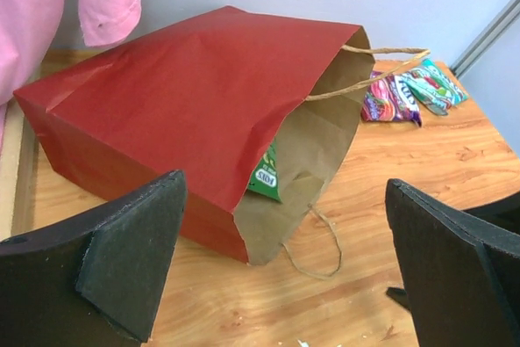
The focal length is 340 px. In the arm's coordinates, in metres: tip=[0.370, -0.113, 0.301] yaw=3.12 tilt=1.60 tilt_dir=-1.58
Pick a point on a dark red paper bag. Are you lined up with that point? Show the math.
Dark red paper bag: pixel (194, 97)
Where the gripper would land if lowered vertically: (198, 329)
Offset right in the picture ≈ -0.056 m
Offset up in the picture ≈ 0.148 m
Picture right, in the arm's axes = (cos(yaw), sin(yaw)) = (cos(3.12), sin(3.12)) = (-1.000, 0.022)
Picture up, in the arm's axes = (-sin(yaw), cos(yaw)) = (-0.022, -1.000)
Move = offset right · picture right + offset up · picture up = -0.056 · (-1.000, 0.022) + 0.148 · (-0.022, -1.000) = (0.053, -0.149) m
Target = tip + move = (0.370, -0.113) + (0.053, -0.149) = (0.423, -0.262) m
Length of the move = √(0.053² + (-0.149)²) = 0.158 m
Lined up (within 0.02 m)? 0.158 ≥ 0.02, so no
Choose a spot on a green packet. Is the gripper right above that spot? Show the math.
Green packet: pixel (264, 182)
Where the gripper would land if lowered vertically: (198, 329)
Offset right in the picture ≈ 0.051 m
Offset up in the picture ≈ 0.181 m
Picture right, in the arm's axes = (cos(yaw), sin(yaw)) = (cos(3.12), sin(3.12)) = (-1.000, 0.022)
Picture up, in the arm's axes = (-sin(yaw), cos(yaw)) = (-0.022, -1.000)
Move = offset right · picture right + offset up · picture up = 0.051 · (-1.000, 0.022) + 0.181 · (-0.022, -1.000) = (-0.055, -0.180) m
Target = tip + move = (0.370, -0.113) + (-0.055, -0.180) = (0.315, -0.293) m
Length of the move = √((-0.055)² + (-0.180)²) = 0.188 m
Lined up (within 0.02 m)? 0.188 ≥ 0.02, so no
